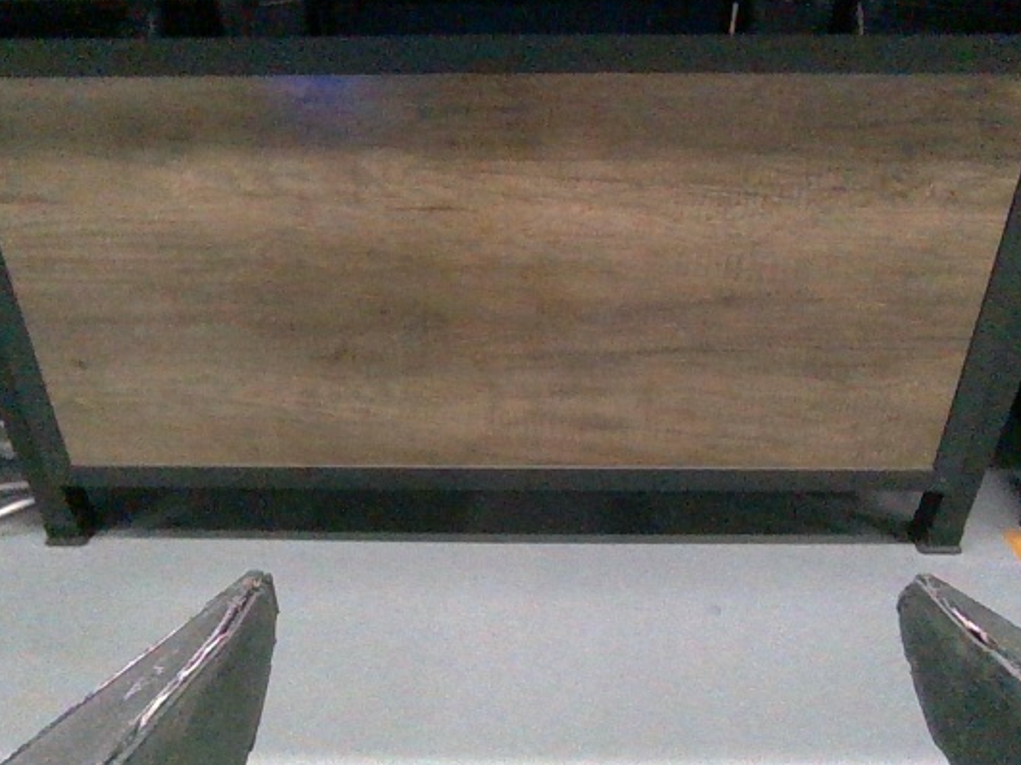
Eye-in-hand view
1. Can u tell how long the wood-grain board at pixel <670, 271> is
In the real world, the longest dimension of the wood-grain board at pixel <670, 271> is about 93.7 cm.
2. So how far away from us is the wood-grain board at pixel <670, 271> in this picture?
Measured from the camera, the wood-grain board at pixel <670, 271> is 71.8 cm away.
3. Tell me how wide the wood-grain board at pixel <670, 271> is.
The true width of the wood-grain board at pixel <670, 271> is 38.8 cm.
